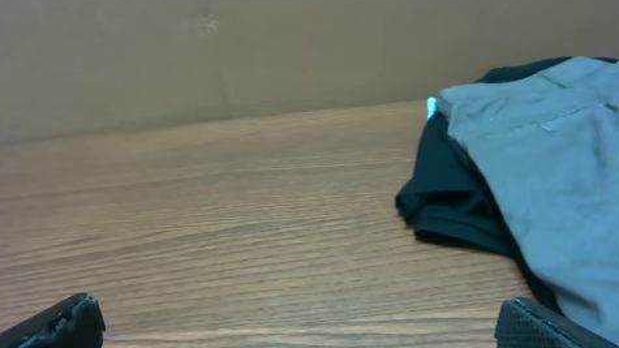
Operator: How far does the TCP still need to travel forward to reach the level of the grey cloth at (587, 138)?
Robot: 29.8cm in the pointing direction.
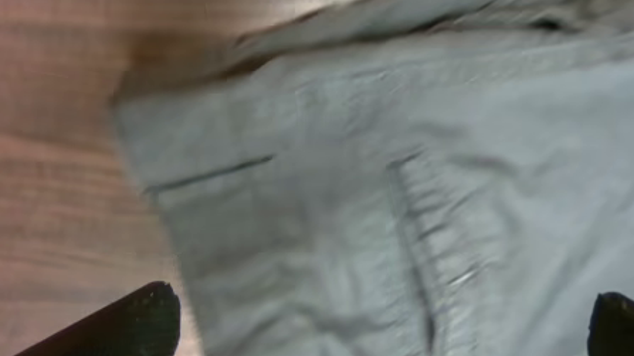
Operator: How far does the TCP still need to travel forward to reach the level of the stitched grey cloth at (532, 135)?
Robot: 15.7cm in the pointing direction.
